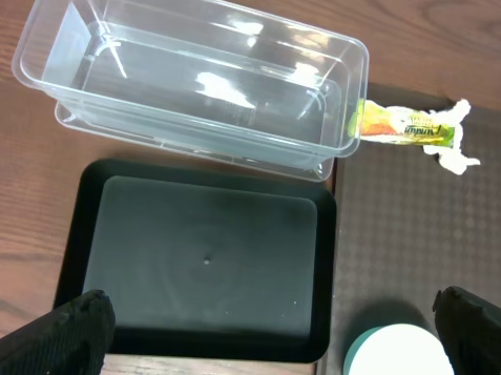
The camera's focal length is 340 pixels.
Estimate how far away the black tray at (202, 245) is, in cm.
36.5
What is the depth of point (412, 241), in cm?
42.5
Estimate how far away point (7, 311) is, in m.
0.339
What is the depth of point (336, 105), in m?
0.416
